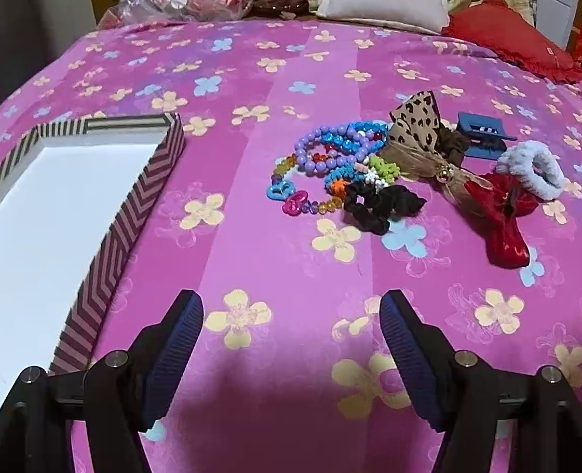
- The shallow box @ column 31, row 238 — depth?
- 8.9 in
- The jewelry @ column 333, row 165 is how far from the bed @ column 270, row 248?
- 3.6 in
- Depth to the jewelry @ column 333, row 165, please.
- 10.3 in
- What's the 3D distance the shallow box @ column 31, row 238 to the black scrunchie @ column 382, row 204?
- 12.3 in
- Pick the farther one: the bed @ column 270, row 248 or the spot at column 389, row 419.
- The bed @ column 270, row 248
